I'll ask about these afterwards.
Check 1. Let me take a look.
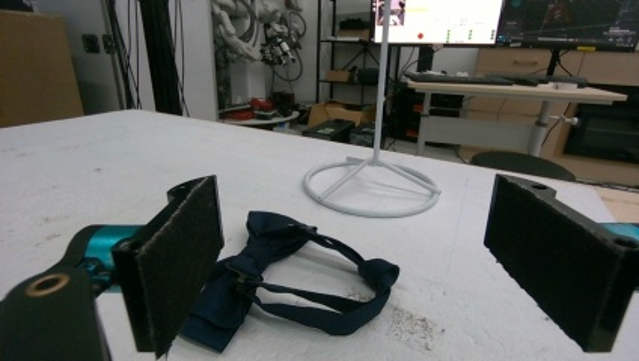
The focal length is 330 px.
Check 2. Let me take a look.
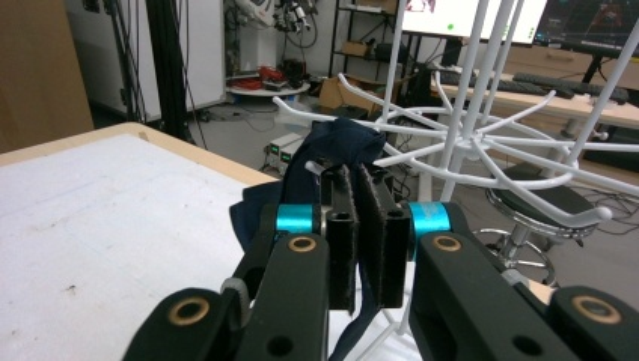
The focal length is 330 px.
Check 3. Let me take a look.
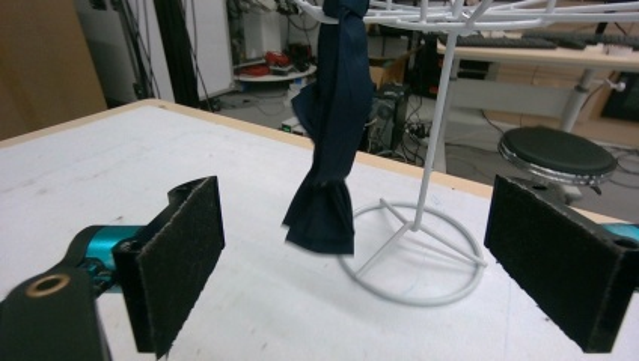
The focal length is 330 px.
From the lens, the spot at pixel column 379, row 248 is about 0.312 m away.
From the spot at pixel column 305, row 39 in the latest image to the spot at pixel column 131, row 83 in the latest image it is 1.826 m.
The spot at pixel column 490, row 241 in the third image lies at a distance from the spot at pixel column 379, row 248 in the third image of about 0.217 m.
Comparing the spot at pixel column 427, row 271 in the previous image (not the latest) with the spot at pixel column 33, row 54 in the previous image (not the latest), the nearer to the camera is the spot at pixel column 427, row 271 in the previous image (not the latest).
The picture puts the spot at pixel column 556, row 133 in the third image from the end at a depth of 2.126 m.
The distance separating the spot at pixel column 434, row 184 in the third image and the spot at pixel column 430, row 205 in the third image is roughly 0.050 m.
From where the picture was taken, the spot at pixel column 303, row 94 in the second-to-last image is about 3.187 m away.
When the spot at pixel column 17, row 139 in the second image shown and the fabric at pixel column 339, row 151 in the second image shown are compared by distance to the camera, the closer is the fabric at pixel column 339, row 151 in the second image shown.
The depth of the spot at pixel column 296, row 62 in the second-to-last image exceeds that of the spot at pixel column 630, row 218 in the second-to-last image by 1.381 m.
